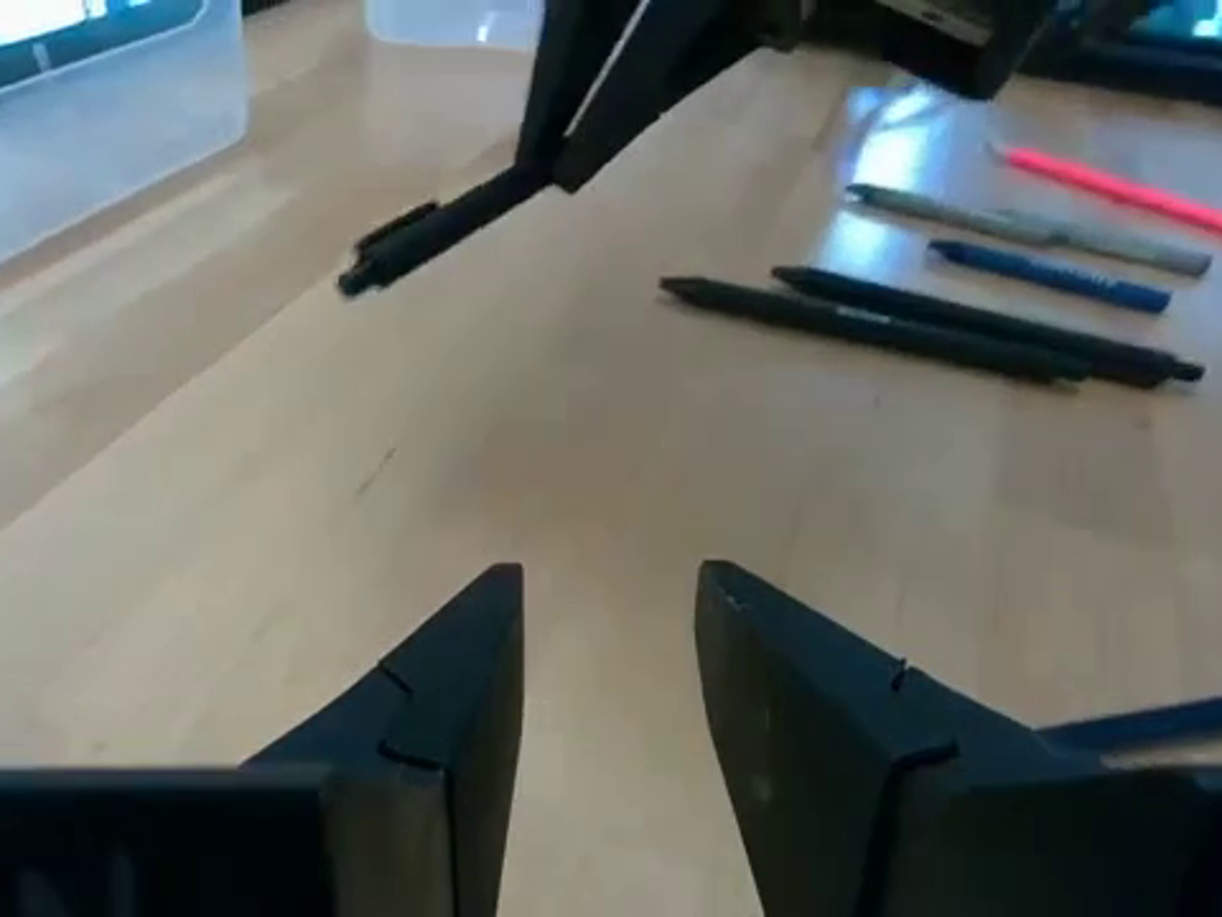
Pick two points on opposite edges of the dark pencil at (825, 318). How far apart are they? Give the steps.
Physical size ≈ 15.4 cm
Edge pixels: (663, 283), (1086, 376)
Size in the image = √((1086 − 663)² + (376 − 283)²) = 433 px
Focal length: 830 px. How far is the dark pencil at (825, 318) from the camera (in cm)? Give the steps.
Depth = focal length × physical size ÷ size in the image = 830 × 15.4 ÷ 433 = 29.5 cm
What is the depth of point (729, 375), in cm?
28.7
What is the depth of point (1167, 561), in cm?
23.4
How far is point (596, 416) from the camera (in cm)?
26.4
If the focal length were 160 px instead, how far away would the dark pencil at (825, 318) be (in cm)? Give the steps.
Depth = focal length × physical size ÷ size in the image = 160 × 15.4 ÷ 433 = 5.7 cm
